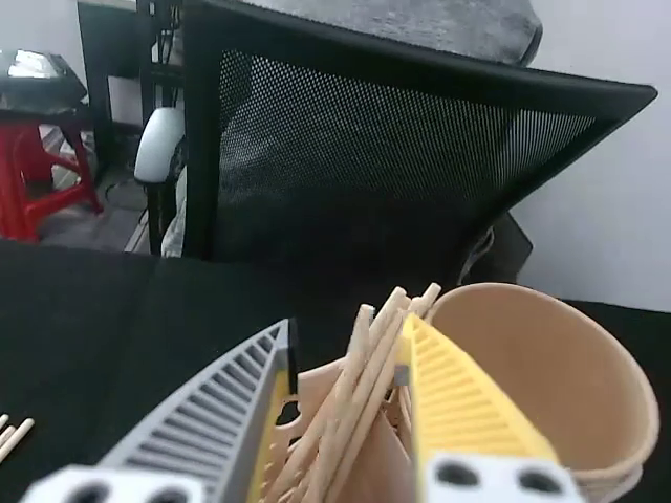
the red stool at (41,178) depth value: 1511 millimeters.
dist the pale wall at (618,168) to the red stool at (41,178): 1591 millimeters.
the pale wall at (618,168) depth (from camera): 1003 millimeters.
